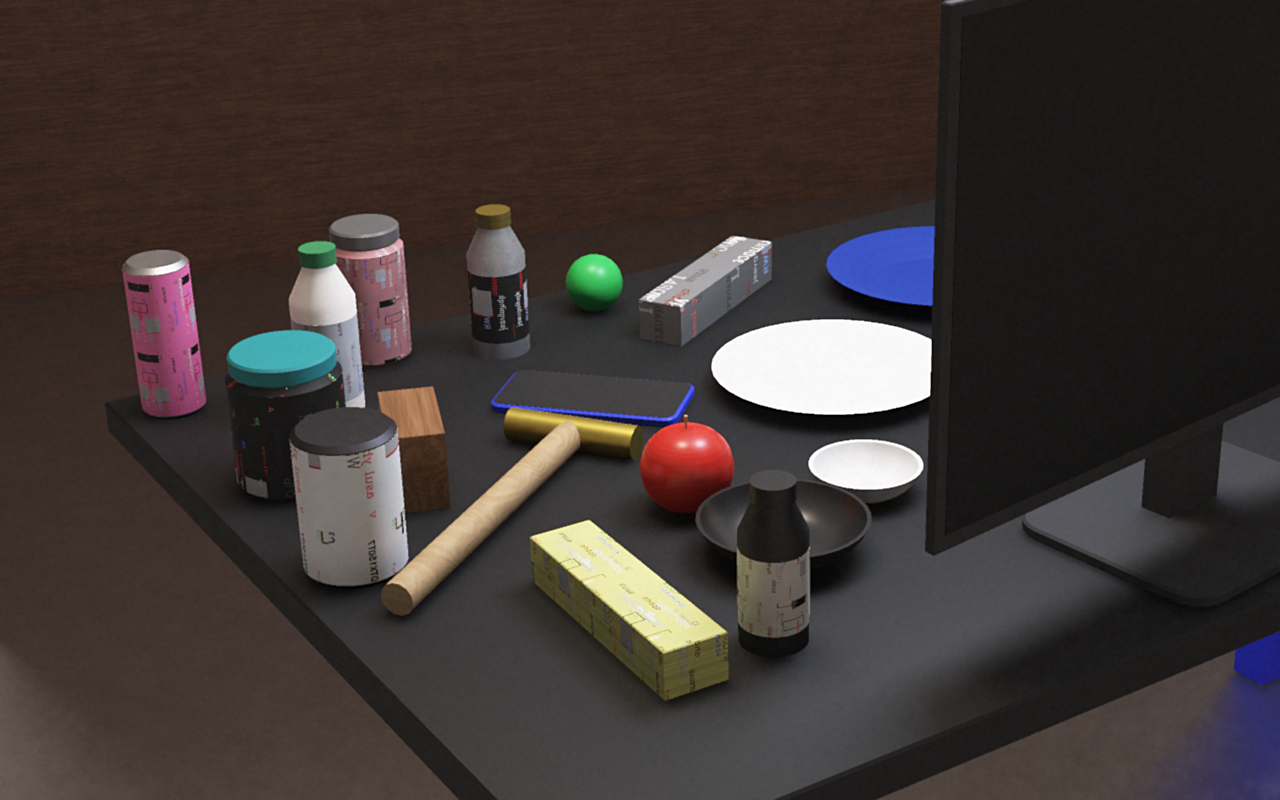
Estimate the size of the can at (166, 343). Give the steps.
Physical span ≈ 14.1 cm
Endpoints: (153, 251), (177, 418)
Apparent span = √((177 − 153)² + (418 − 251)²) = 169 px
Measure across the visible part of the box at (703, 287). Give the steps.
Physical span ≈ 5.5 cm
Endpoints: (688, 266), (722, 315)
Apparent span = √((722 − 688)² + (315 − 266)²) = 60 px
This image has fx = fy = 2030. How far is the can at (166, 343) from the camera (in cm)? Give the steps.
Depth = focal length × physical span / apparent span = 2030 × 14.1 / 169 = 169.4 cm
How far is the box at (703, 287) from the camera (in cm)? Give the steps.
Depth = focal length × physical span / apparent span = 2030 × 5.5 / 60 = 186.1 cm
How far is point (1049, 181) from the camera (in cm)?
123.7
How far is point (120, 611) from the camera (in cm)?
327.8
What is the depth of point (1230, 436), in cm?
160.0
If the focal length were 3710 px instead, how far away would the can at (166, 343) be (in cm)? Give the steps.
Depth = focal length × physical span / apparent span = 3710 × 14.1 / 169 = 309.5 cm
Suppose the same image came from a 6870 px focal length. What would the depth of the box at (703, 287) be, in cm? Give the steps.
Depth = focal length × physical span / apparent span = 6870 × 5.5 / 60 = 629.8 cm
